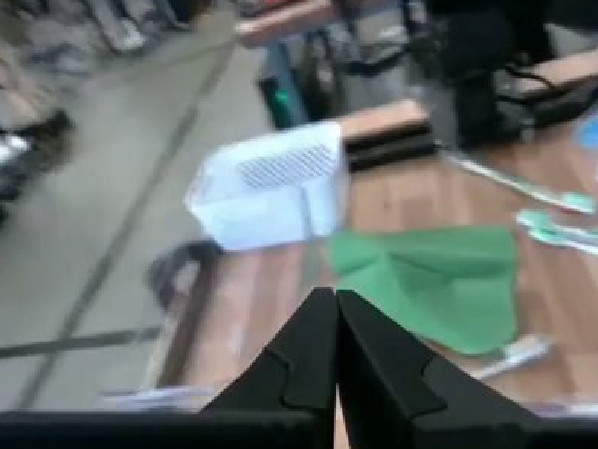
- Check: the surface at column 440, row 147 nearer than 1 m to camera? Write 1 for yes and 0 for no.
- 1
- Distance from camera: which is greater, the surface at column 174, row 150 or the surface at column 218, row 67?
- The surface at column 218, row 67
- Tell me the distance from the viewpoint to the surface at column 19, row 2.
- 5.19 m
